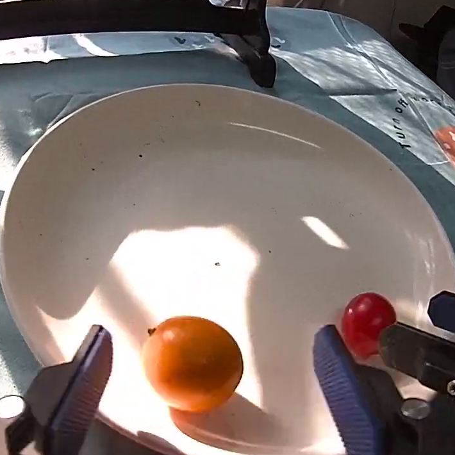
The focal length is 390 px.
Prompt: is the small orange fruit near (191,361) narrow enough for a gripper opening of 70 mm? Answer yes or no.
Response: Yes

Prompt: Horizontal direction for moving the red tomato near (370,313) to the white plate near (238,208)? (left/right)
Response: Left

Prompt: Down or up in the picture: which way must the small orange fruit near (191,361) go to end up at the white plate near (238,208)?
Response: Up

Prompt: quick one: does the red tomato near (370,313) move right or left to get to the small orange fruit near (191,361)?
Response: Left

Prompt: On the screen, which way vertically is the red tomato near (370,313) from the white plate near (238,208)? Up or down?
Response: Down

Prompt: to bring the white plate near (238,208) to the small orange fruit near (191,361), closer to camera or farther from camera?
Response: Closer

